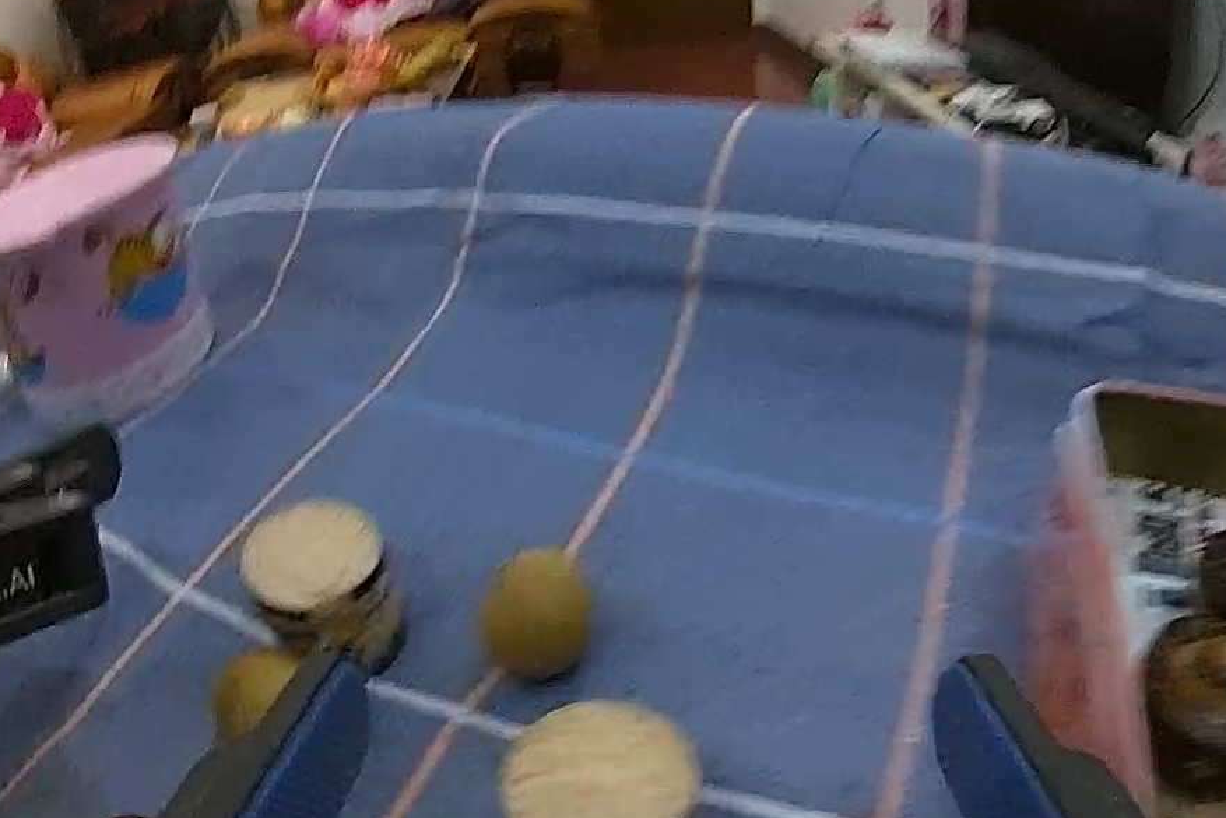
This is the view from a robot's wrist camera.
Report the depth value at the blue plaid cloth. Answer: Looks like 10.1 inches.
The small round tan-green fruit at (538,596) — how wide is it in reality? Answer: 0.9 inches, roughly.
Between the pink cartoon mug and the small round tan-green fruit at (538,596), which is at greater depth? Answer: Probably the pink cartoon mug.
